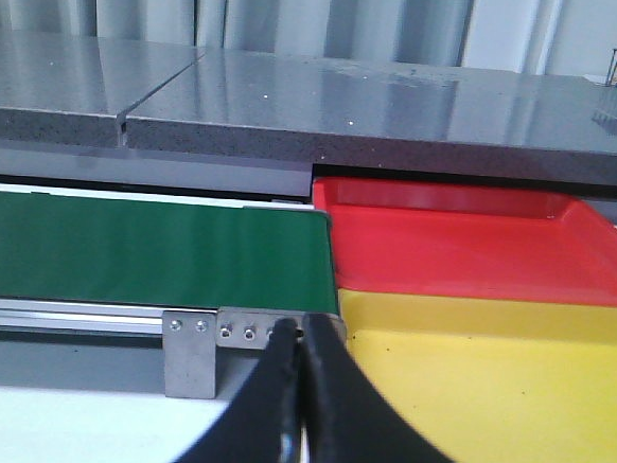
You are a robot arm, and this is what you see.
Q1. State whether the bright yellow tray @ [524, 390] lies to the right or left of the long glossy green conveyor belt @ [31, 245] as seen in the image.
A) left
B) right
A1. B

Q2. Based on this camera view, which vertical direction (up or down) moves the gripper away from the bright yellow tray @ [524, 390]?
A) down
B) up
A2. B

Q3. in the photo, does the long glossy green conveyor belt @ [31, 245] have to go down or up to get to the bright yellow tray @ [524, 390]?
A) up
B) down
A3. B

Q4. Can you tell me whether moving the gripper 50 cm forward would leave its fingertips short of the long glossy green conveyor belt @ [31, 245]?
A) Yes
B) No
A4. B

